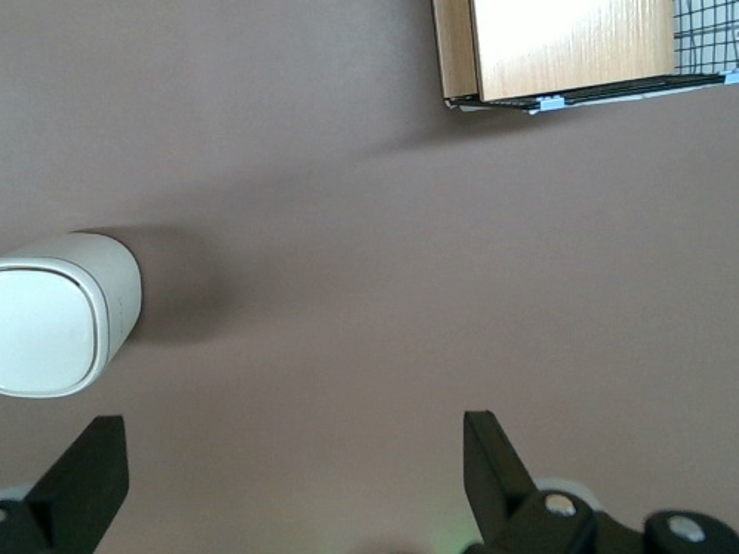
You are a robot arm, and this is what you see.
How far are you from the lid seen at (x=25, y=320)? Measure from the fingertips. Give it in centimeters. -> ~43.5 centimetres
